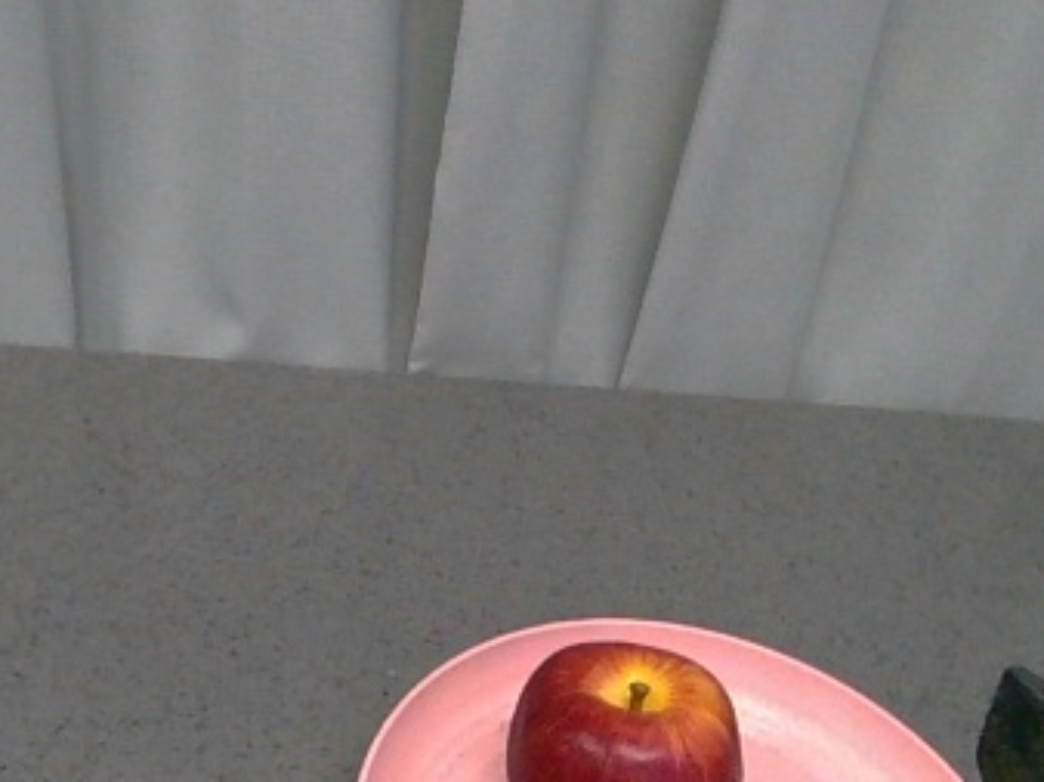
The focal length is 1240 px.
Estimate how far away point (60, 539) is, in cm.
59.3
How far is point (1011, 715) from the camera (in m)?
0.096
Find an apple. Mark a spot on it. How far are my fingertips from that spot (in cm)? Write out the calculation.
Where the fingertips would meet: pixel (469, 704), depth ≈ 10.2 cm
Apple: pixel (625, 752), depth ≈ 39.1 cm
Forward = object depth − fingertip depth = 39.1 − 10.2 = 28.9 cm
Right of the fingertips ≈ 7.9 cm
Down from the fingertips ≈ 6.8 cm
Total distance = √(forward² + right² + down²) = √(28.9² + 7.9² + 6.8²) = 30.7 cm
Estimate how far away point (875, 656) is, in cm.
55.2
